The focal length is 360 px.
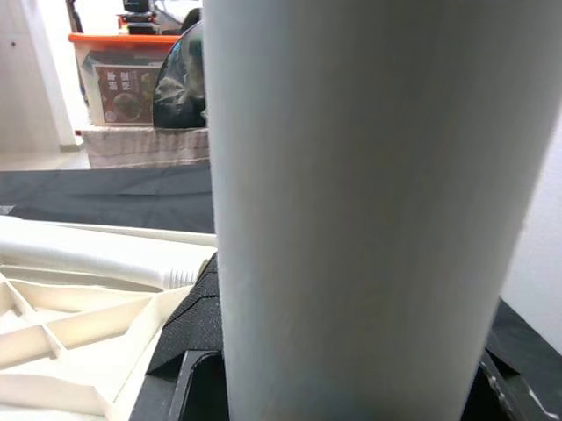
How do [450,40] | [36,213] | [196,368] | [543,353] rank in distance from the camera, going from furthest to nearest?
1. [36,213]
2. [543,353]
3. [196,368]
4. [450,40]

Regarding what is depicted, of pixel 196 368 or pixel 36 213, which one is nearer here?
pixel 196 368

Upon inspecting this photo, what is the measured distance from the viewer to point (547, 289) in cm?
35.3

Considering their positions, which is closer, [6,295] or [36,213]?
[6,295]

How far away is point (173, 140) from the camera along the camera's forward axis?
109.4cm

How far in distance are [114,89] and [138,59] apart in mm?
120

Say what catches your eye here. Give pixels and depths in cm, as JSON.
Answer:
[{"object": "leg", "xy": [352, 202], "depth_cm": 4.5}]

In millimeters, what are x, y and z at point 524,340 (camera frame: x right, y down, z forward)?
(220, 126, 326)

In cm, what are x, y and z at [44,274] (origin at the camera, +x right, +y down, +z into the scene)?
(-25.6, 7.6, 37.8)

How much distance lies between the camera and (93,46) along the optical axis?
1.037 meters

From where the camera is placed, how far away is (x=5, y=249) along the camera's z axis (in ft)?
1.273

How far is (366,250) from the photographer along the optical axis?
0.154 ft

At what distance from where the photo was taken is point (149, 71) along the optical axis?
41.69 inches

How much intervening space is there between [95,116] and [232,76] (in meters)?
1.251

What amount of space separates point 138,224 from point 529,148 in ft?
1.793

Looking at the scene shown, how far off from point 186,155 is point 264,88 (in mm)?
1115

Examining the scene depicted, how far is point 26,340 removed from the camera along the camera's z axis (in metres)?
0.299

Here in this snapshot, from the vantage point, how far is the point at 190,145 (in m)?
1.098
